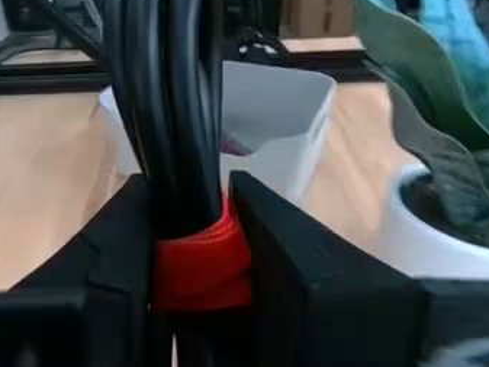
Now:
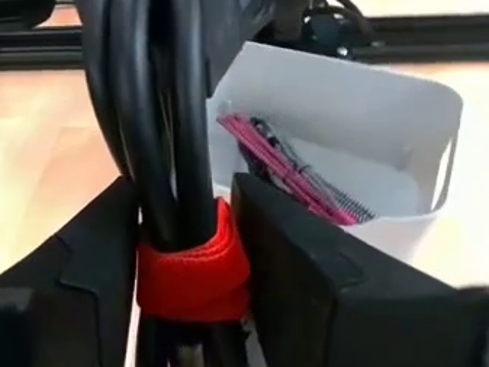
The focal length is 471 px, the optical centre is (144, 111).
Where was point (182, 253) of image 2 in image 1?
moved
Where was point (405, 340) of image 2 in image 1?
on the gripper
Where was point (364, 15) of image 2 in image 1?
[288, 53]
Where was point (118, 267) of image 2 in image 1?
on the gripper
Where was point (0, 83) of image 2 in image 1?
out of view
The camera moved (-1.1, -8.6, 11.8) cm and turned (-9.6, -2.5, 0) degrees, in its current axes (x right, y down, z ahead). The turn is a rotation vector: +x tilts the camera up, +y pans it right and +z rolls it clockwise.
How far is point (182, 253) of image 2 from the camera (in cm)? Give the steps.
Match in image 1: it moved, so can't triangulate
Estimated depth ≈ 8.7 cm
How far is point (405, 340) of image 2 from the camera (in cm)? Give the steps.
Match in image 1: it moves with the camera, so can't triangulate
Estimated depth ≈ 4.6 cm
